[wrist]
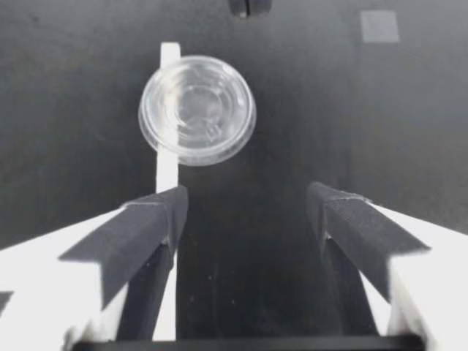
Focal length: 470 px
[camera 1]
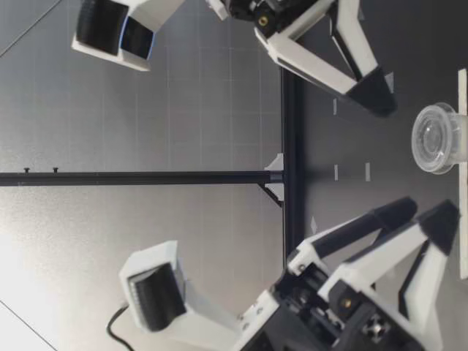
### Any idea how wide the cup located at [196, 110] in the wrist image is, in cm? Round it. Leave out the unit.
5

